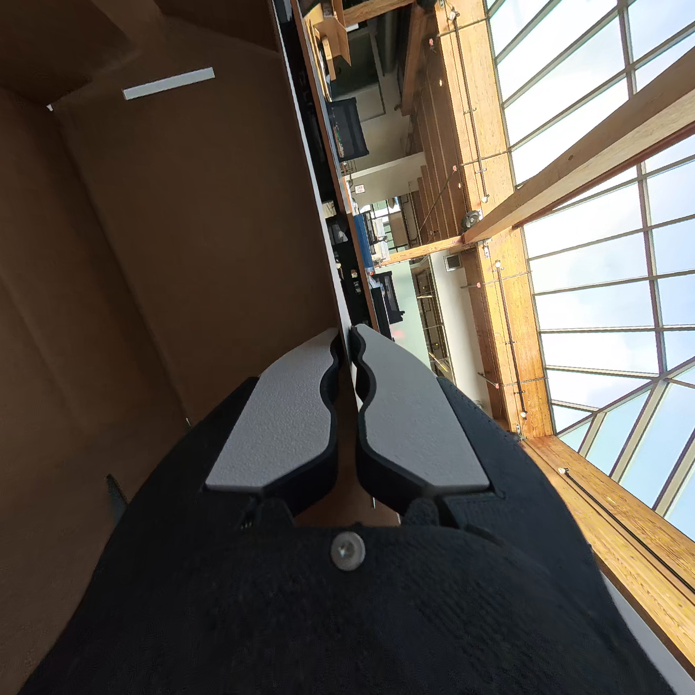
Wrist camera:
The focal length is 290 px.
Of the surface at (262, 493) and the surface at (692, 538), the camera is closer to the surface at (262, 493).
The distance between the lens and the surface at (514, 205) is 394.9 cm.
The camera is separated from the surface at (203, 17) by 12.0 cm.
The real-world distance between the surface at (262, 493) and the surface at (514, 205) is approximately 491.2 cm.
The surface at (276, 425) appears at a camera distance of 7.8 cm.
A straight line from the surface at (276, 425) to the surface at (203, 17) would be 16.7 cm long.
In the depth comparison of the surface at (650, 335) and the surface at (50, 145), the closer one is the surface at (50, 145).
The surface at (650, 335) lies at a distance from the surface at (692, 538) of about 294.9 cm.
